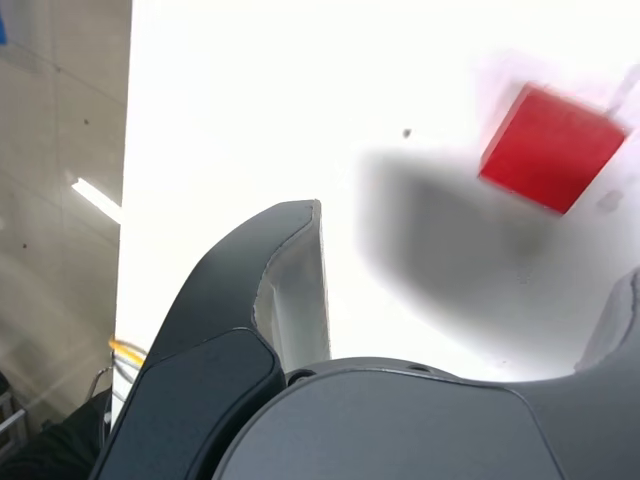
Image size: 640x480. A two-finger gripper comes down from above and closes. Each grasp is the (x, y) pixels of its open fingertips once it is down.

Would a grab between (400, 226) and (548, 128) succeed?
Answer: No

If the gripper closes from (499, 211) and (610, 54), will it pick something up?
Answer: Yes

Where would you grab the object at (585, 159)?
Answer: [[479, 113], [608, 168]]

